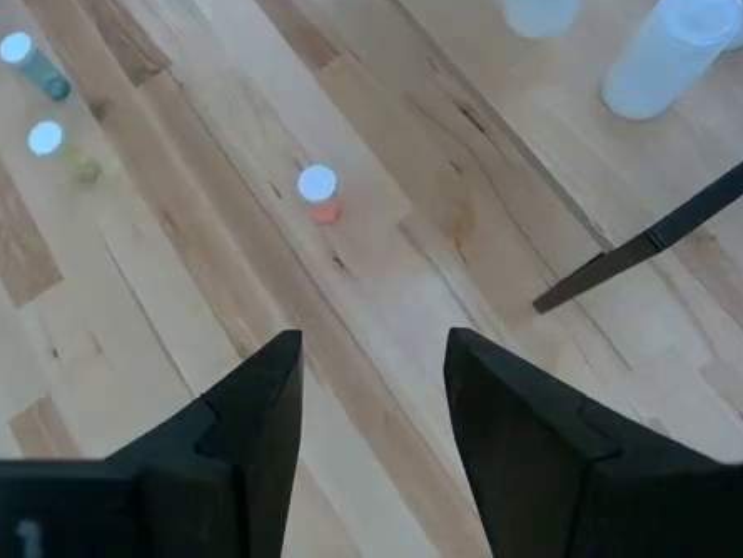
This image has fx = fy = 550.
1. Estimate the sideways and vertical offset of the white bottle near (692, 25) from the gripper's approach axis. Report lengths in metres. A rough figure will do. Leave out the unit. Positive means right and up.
(0.14, 0.07)
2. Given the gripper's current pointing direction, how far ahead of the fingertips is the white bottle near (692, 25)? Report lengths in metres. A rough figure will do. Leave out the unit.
0.14
